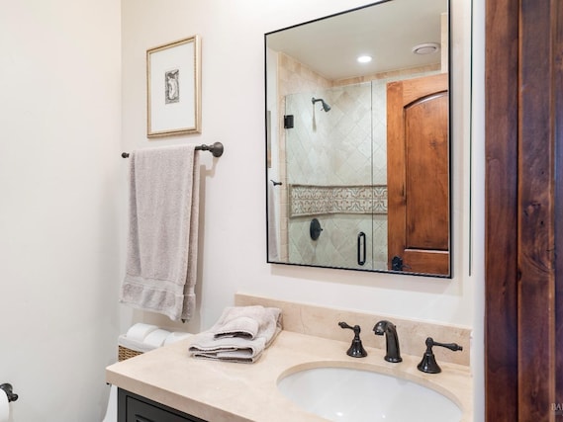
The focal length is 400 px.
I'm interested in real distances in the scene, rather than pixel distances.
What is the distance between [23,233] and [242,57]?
1082 mm

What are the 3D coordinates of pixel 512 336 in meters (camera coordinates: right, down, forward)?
(0.24, 0.13, 0.43)

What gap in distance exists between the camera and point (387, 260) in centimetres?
125

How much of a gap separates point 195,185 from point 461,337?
3.41 feet

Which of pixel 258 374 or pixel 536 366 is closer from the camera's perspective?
pixel 536 366

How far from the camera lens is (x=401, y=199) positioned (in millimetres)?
1230

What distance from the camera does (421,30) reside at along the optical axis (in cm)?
119

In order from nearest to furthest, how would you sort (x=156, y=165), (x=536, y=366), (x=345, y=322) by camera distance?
(x=536, y=366)
(x=345, y=322)
(x=156, y=165)

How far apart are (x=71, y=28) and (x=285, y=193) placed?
1.17 meters

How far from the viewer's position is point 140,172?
163 centimetres

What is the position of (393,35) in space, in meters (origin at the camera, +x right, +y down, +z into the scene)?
(0.35, -0.55, 1.24)

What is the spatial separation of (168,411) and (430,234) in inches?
34.5

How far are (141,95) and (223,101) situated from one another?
48 cm

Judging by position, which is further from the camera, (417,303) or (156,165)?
(156,165)

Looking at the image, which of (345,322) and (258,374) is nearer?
(258,374)

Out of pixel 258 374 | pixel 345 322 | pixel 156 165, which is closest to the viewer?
pixel 258 374

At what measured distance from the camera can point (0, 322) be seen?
1418mm

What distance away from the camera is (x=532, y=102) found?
41cm

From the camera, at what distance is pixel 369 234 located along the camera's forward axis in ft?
4.20

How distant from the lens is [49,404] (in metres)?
1.57

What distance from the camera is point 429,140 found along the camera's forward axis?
1177 millimetres

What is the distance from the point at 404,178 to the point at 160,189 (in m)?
0.93

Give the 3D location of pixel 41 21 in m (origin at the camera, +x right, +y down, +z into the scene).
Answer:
(-0.95, -0.75, 1.53)
